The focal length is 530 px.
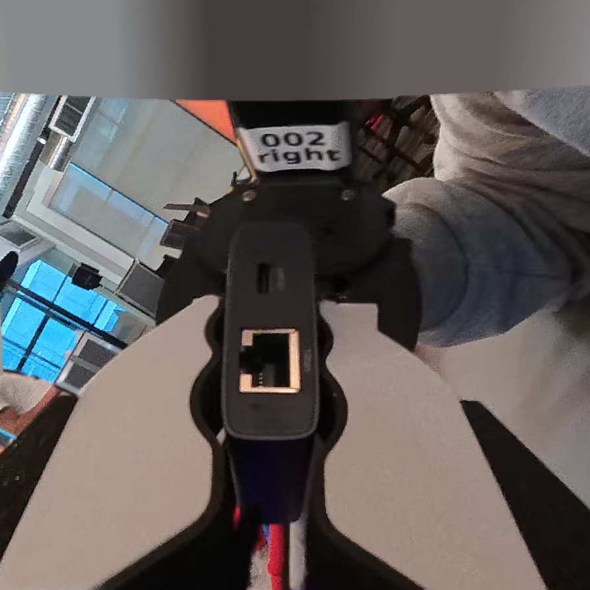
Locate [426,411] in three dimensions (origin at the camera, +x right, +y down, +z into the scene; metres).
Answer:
(0.023, 0.021, 0.092)

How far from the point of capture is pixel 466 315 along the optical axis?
34.6 centimetres

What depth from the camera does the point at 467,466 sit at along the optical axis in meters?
0.080

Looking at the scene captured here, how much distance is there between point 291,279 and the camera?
11.2cm

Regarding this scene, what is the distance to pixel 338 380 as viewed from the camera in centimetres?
9.8

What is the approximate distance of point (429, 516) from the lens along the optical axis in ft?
0.234

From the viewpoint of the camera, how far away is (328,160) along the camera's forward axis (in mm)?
215

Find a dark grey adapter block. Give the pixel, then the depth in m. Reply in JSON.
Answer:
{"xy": [269, 410], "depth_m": 0.097}

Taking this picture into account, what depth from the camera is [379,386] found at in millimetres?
97

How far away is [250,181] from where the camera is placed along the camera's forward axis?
23.1 centimetres

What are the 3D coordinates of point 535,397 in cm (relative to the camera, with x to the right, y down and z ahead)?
(17.0, 7.4, 37.9)
